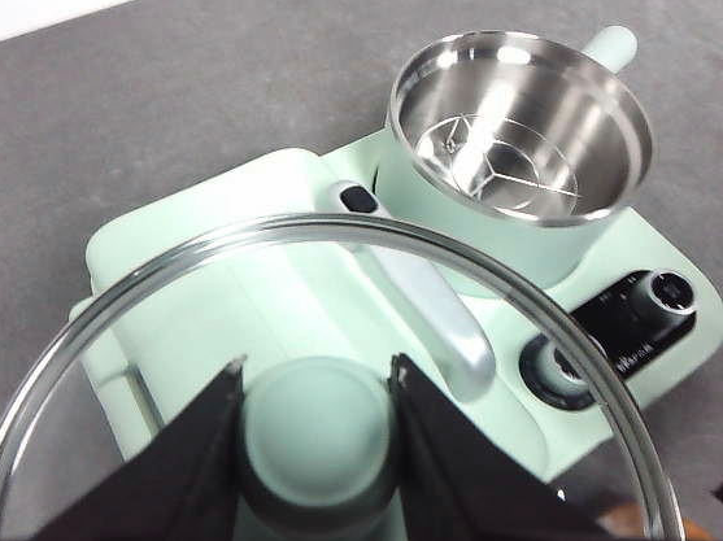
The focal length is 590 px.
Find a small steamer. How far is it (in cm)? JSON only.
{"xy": [519, 134], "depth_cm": 40.4}
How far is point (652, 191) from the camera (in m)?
0.512
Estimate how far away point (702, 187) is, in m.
0.519
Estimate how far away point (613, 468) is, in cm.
37.9
